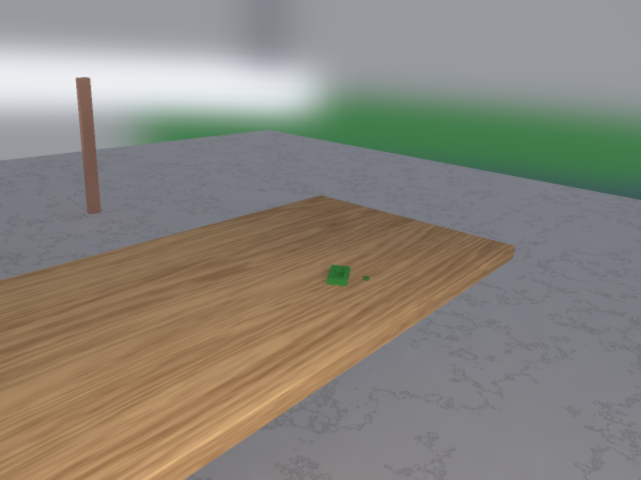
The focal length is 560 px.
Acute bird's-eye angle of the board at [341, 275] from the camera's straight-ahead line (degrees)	7 deg
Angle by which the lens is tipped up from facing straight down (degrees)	71 deg
